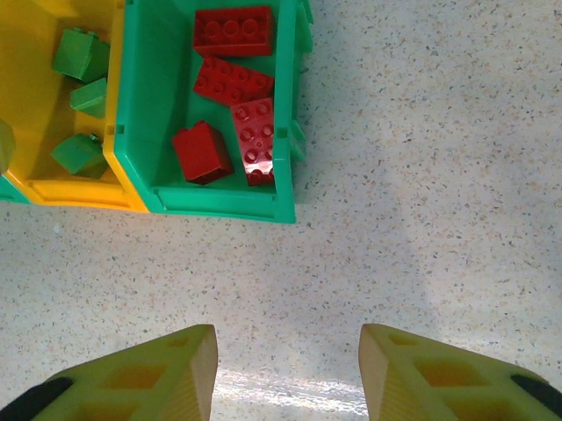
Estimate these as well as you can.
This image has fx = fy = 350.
Which has the larger depth value, point (56, 183) or point (516, 331)? Answer: point (56, 183)
How far are point (539, 23) and point (244, 74) from each other? (Unit: inches) Answer: 8.6 in
Need to know the nearer one: point (178, 233) or point (454, 65). Answer: point (454, 65)
Tell me the distance from the viewpoint to point (335, 99). (Unit: inches) Answer: 11.0 in
